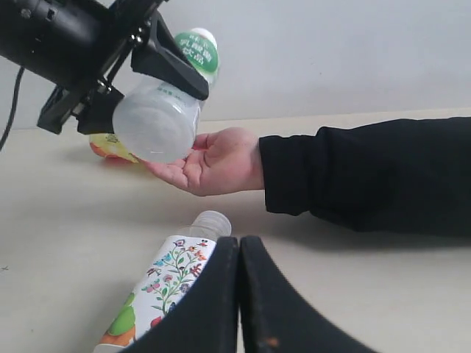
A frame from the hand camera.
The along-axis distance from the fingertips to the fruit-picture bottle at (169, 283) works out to 0.130 m.
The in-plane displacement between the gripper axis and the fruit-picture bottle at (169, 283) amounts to 0.050 m to the left and 0.111 m down.
